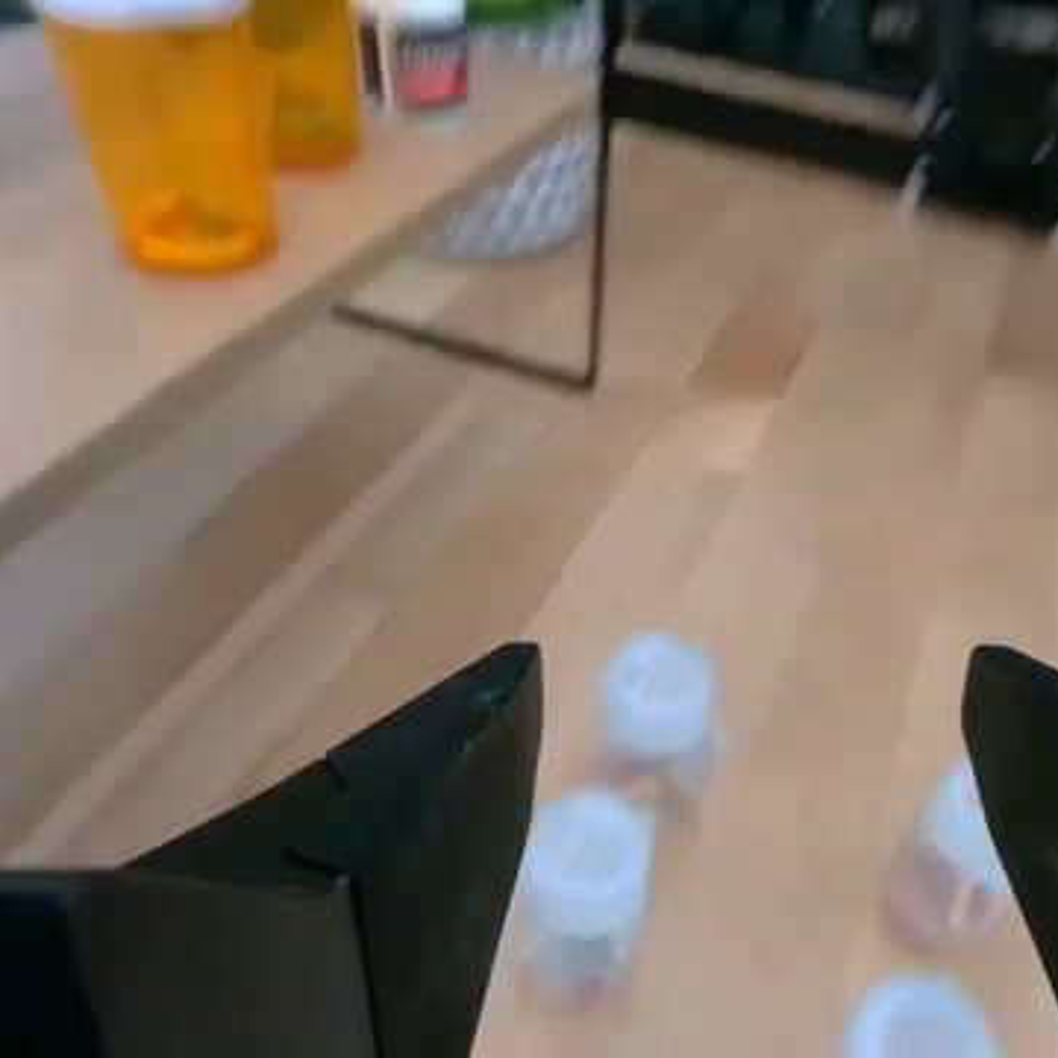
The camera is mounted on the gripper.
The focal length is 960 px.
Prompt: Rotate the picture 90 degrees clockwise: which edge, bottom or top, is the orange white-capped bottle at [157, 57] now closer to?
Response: top

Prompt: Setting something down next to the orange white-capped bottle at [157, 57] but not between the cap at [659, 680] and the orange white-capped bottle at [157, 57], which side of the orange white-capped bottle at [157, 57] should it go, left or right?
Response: left

